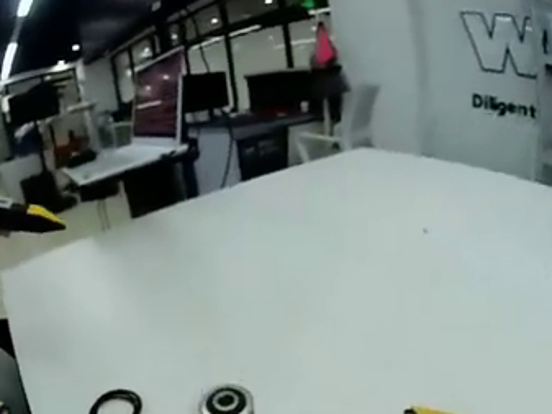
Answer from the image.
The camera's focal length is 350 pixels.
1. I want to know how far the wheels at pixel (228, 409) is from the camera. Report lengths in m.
Depth: 0.221 m.
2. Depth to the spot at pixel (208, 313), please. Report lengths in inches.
14.4 in.
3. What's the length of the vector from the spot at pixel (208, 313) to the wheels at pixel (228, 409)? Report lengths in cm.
About 15.4 cm, straight-line.
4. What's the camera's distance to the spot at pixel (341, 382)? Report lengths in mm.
The spot at pixel (341, 382) sits about 265 mm away.
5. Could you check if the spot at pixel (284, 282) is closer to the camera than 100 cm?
Yep.
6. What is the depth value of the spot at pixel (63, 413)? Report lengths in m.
Approximately 0.218 m.
